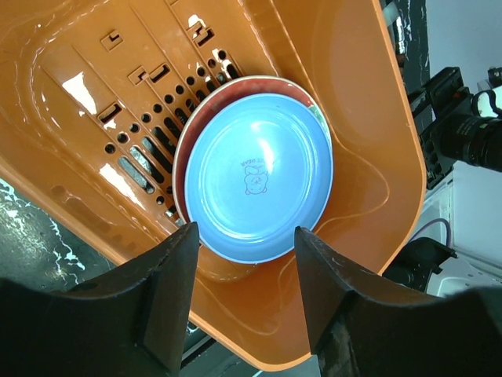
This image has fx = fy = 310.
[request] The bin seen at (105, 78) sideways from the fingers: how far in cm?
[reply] Left 13.8 cm
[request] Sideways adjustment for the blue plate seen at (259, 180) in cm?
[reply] Right 0.9 cm
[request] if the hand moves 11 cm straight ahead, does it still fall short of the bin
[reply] Yes
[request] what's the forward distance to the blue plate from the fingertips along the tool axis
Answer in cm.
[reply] 17.3 cm
